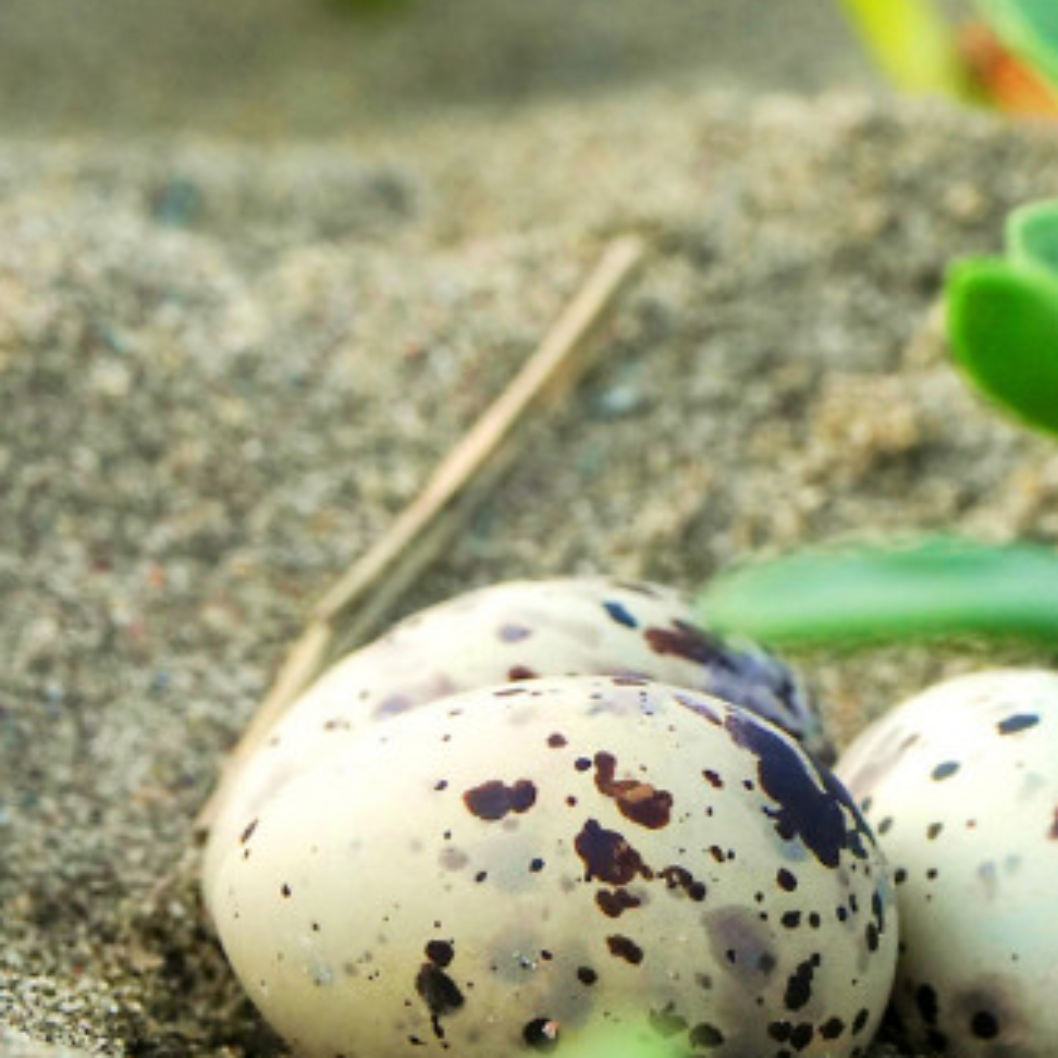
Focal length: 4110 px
What distance separates the speckled egg at pixel (566, 899) from point (618, 465)? Round it.
Answer:
8 cm
please estimate depth for the speckled egg at pixel (566, 899)
Round it.
Answer:
20 cm
From where this photo was taken, how far away is point (556, 860)? Round it.
Answer:
20 cm
How far is point (618, 465) from me, looking through this camera? Round it.
Answer:
27 cm
How much distance separates the camera from point (416, 530)? Round it.
Answer:
26 cm
Where along the depth axis is point (1053, 344), counting from the camera? Round it.
Answer:
16 cm
